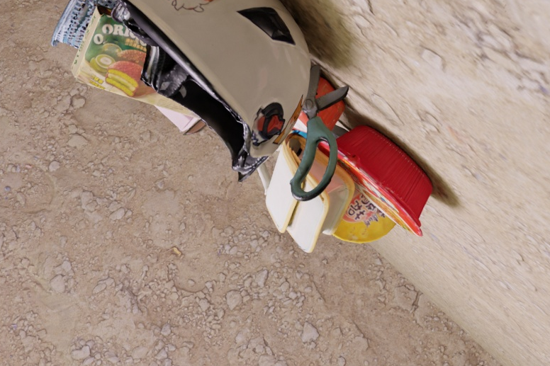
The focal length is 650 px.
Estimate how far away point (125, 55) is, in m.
1.010
